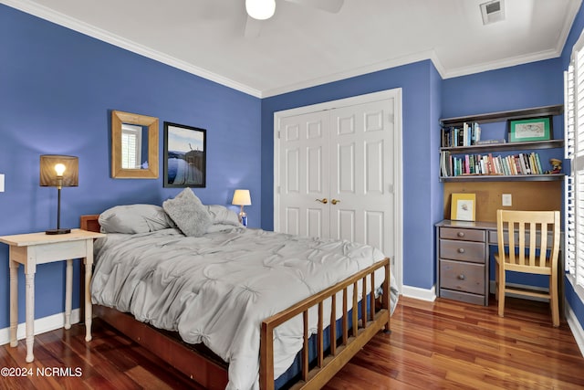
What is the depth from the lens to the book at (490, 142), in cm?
344.1
